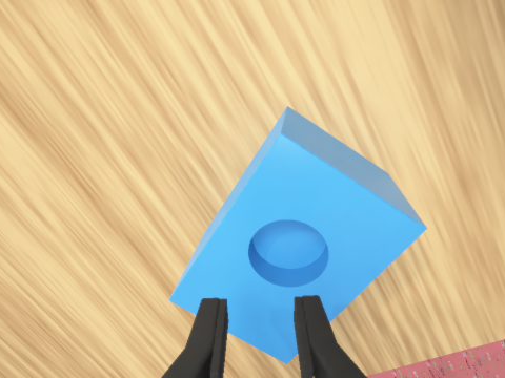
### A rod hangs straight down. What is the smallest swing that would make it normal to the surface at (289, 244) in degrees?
about 0°

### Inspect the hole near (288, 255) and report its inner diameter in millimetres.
about 38 millimetres

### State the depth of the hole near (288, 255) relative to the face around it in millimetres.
about 14 millimetres

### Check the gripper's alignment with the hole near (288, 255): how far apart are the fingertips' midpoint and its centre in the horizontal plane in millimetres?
about 9 millimetres

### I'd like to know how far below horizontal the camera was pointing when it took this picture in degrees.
about 65°

